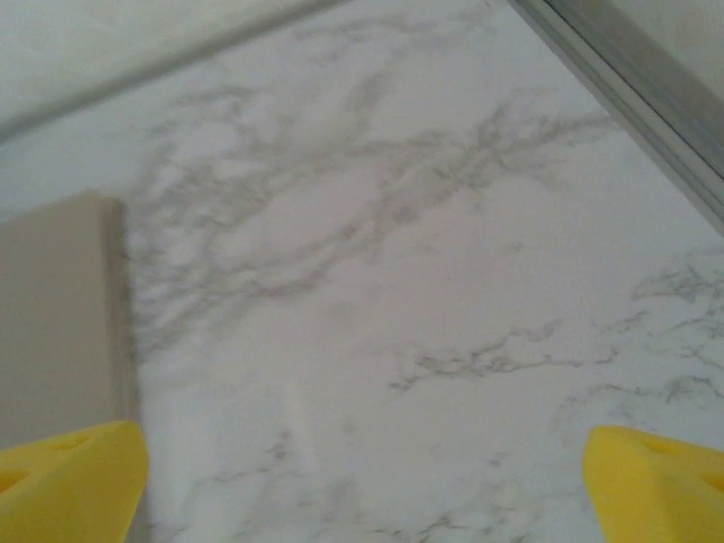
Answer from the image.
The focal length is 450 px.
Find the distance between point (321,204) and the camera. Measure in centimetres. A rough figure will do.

31

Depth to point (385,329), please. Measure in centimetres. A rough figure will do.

26

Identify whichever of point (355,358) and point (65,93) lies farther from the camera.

point (65,93)

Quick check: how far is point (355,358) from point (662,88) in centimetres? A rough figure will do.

28

